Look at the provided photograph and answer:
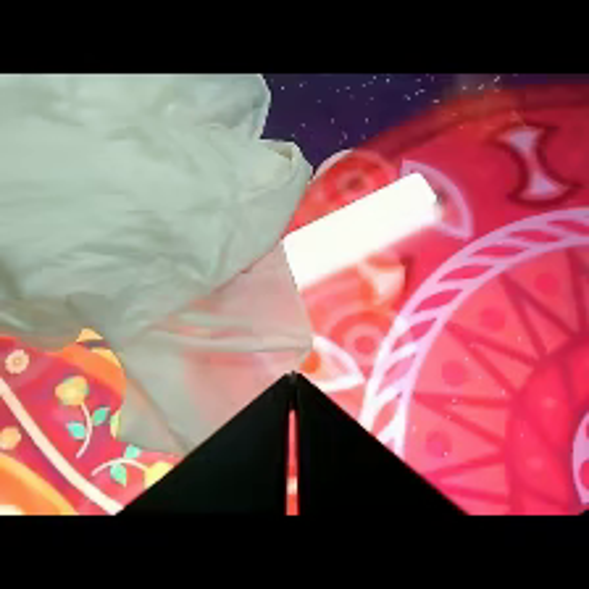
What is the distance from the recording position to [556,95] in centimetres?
65.7

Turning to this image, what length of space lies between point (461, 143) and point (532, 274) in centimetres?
15.4

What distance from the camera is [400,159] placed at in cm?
63.9

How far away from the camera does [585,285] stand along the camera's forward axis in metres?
0.590

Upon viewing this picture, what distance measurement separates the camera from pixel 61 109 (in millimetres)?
580

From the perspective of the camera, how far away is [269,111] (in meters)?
0.662

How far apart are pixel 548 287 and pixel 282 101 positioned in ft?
1.070

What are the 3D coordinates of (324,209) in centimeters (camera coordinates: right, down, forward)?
(4.9, -9.4, 62.3)

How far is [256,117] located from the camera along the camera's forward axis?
25.99 inches

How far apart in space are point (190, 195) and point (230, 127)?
118 millimetres

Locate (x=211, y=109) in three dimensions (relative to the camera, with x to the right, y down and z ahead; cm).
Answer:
(-6.4, -19.8, 64.1)

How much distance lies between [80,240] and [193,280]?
10.4 centimetres

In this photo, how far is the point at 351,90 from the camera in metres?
0.668

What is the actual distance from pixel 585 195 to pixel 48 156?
50.7cm

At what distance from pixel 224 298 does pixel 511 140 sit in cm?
33.3

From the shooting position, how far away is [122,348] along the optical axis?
0.578 metres

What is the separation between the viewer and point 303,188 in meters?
0.630

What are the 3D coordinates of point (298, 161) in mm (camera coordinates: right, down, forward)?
(24, -142, 629)
